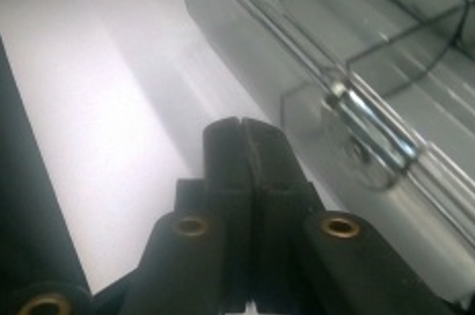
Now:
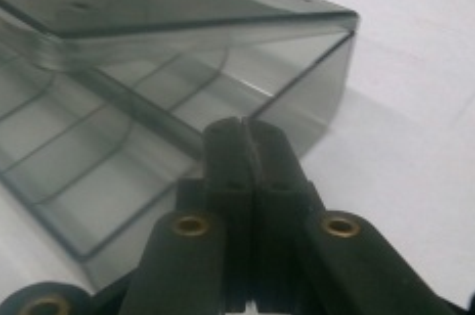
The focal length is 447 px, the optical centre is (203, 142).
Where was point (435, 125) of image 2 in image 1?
out of view
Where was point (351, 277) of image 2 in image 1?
on the gripper
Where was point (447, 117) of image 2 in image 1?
out of view
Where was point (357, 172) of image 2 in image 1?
out of view
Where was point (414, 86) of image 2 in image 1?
out of view
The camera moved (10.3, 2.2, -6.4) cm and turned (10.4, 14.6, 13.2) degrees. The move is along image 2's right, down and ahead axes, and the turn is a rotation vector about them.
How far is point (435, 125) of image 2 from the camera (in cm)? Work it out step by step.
In image 1: out of view, so can't triangulate
Estimated depth ≈ 18.4 cm
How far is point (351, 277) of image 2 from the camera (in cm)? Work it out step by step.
In image 1: it moves with the camera, so can't triangulate
Estimated depth ≈ 6.0 cm
